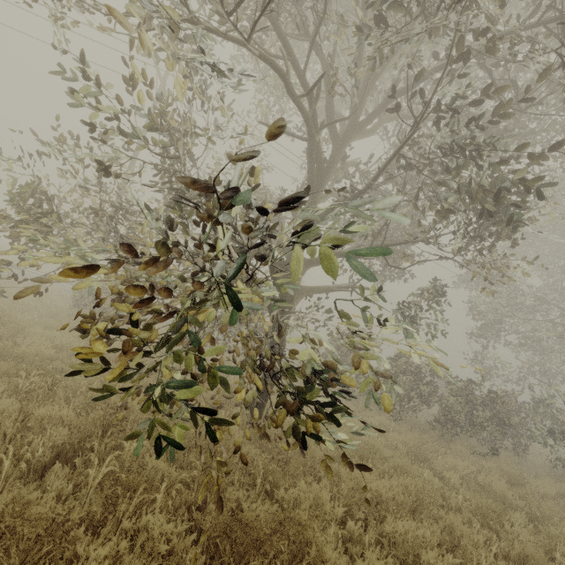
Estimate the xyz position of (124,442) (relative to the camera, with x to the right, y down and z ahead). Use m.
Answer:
(-2.11, 2.13, 3.75)

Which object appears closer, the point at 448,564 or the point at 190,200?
the point at 190,200

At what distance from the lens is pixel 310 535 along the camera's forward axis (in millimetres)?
3160

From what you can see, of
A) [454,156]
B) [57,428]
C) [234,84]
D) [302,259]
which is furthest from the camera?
[454,156]

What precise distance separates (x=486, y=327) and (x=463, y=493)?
10.6m

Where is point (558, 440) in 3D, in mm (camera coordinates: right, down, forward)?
(9941, 5678, 10180)

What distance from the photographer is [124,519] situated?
2.81 metres

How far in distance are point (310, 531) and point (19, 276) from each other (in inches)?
893

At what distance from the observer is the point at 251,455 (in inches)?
185

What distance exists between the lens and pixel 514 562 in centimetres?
464

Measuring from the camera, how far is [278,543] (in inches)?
117

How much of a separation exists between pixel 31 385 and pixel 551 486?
13.1 m

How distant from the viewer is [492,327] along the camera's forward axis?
14.5 m

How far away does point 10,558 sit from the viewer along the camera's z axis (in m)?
2.30

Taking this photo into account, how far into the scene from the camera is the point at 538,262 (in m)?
17.0

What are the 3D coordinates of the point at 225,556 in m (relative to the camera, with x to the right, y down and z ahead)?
(-0.58, 2.78, 2.86)

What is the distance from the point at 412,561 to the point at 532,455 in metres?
16.0

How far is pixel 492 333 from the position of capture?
14406 mm

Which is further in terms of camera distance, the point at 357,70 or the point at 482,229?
the point at 482,229

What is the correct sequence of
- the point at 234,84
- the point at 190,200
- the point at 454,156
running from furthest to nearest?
the point at 454,156, the point at 234,84, the point at 190,200

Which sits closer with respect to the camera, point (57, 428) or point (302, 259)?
point (302, 259)

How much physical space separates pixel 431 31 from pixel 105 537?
23.1ft
